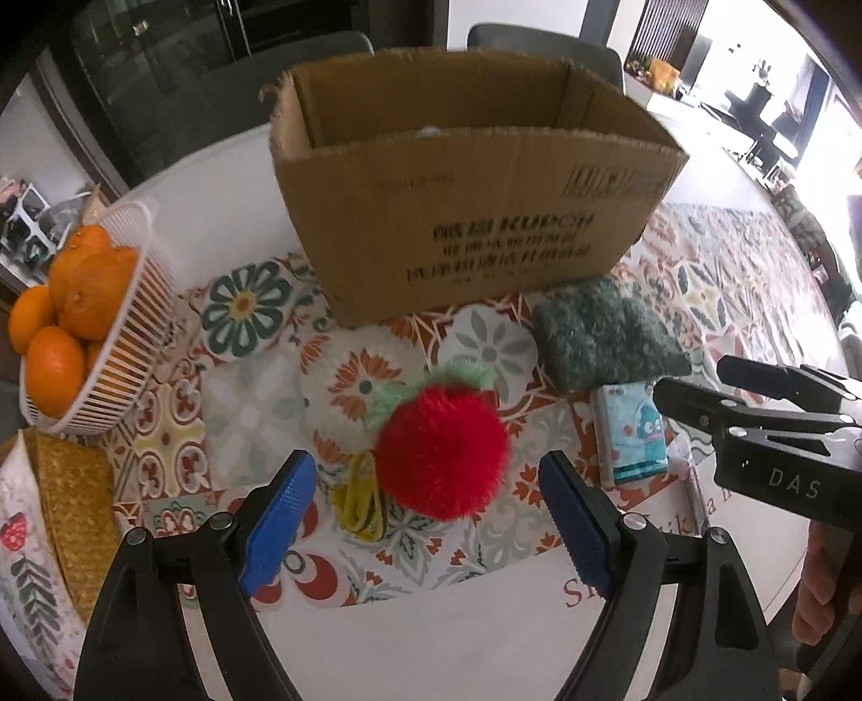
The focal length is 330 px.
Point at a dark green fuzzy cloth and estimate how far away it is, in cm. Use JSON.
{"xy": [604, 335], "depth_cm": 22.1}
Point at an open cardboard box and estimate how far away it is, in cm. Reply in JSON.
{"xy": [464, 189], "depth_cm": 13.3}
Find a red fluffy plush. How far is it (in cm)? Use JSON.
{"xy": [443, 451], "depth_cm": 15.8}
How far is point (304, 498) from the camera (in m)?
0.103
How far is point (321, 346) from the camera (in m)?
0.242
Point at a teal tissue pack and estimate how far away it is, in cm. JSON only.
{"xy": [633, 434], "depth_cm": 19.5}
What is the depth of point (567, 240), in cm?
18.9
